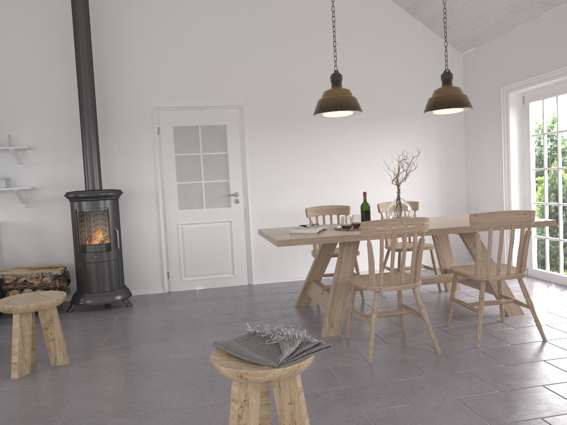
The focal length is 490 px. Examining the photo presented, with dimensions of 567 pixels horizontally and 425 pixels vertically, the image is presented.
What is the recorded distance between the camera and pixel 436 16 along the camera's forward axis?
5.66 m

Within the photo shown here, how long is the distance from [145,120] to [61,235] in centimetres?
154

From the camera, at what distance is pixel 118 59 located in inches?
209

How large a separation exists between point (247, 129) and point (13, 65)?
2526 millimetres

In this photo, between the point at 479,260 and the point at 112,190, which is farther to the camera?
the point at 112,190

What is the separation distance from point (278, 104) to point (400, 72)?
60.9 inches

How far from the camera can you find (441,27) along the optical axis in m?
5.80

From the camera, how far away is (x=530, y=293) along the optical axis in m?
4.63

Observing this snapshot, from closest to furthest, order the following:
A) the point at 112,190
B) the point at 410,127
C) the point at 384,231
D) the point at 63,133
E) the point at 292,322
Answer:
the point at 384,231 < the point at 292,322 < the point at 112,190 < the point at 63,133 < the point at 410,127

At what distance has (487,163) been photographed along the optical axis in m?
5.70

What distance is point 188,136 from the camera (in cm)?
552

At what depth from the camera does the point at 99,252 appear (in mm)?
4808

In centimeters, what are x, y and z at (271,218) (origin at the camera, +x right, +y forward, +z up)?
(-15, 572, -7)

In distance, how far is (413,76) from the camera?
5.96m

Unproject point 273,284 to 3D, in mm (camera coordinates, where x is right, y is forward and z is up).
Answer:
(-111, 5641, -830)

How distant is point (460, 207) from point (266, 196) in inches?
97.4

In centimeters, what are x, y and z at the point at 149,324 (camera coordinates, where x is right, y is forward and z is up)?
(-116, 426, -97)

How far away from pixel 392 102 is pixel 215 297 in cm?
311

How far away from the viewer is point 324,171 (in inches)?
229

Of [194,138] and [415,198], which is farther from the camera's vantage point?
[415,198]

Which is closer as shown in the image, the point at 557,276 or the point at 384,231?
the point at 384,231

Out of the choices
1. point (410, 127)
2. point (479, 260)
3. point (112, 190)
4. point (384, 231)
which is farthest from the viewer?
point (410, 127)

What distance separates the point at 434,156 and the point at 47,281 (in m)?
4.56
